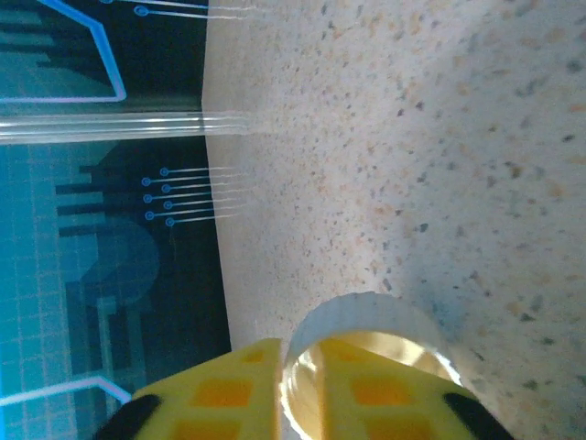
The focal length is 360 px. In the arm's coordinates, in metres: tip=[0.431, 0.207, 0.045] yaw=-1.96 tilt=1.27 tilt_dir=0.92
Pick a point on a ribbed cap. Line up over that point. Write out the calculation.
Ribbed cap: at (362, 316)
Where the gripper would land: (415, 334)
Error right in the picture: about 0.007 m (as if seen from straight overhead; perspective puts the point's pixel left of the landing spot)
Error up in the picture: about 0.013 m
Picture right, in the arm's axes = (cos(yaw), sin(yaw)) = (cos(-1.96), sin(-1.96)) = (-0.379, -0.925)
Picture up, in the arm's axes = (-sin(yaw), cos(yaw)) = (0.925, -0.379)
Move = error right * picture right + error up * picture up = 0.007 * (-0.379, -0.925) + 0.013 * (0.925, -0.379) = (0.009, -0.011) m
New position = tip + move = (0.431, 0.207) + (0.009, -0.011) = (0.440, 0.196) m
Distance to move = sqrt(0.009^2 + (-0.011)^2) = 0.014 m
Lined up already (within 0.02 m)? 0.014 < 0.02, so yes
